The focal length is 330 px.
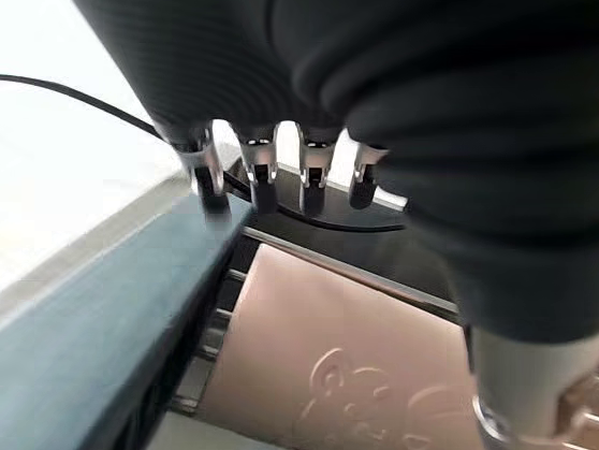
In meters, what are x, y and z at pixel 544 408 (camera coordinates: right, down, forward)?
(0.059, 0.044, 0.075)

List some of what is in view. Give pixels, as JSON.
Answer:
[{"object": "cup", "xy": [341, 372]}]

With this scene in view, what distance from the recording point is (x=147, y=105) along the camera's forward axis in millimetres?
88

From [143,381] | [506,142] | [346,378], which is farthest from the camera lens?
[346,378]

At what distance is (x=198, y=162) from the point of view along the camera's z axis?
11.7 centimetres

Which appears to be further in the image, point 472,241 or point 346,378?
point 346,378

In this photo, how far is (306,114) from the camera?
3.41 inches

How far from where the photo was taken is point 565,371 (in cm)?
6.6

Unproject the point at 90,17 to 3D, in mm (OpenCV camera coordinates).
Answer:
(-38, -37, 66)

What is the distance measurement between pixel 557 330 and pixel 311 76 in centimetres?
6.6

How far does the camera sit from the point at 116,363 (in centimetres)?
7.3

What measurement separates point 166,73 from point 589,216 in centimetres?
8.2

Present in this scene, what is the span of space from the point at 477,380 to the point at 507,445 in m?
0.023

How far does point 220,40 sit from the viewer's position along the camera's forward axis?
0.065m

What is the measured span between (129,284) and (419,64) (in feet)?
0.278

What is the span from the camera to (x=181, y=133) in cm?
9.9

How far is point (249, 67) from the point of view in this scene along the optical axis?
0.070m

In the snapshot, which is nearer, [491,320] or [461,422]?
[491,320]
